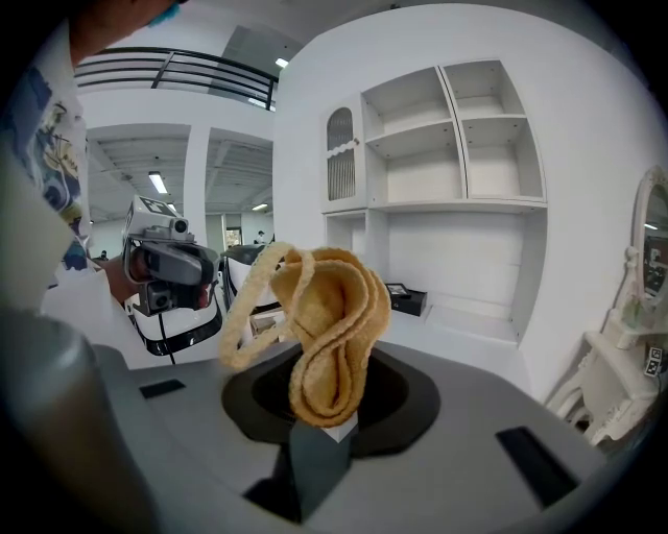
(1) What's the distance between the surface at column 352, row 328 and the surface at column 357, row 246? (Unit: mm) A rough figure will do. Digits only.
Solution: 961
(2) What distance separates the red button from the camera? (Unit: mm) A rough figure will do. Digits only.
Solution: red button not found
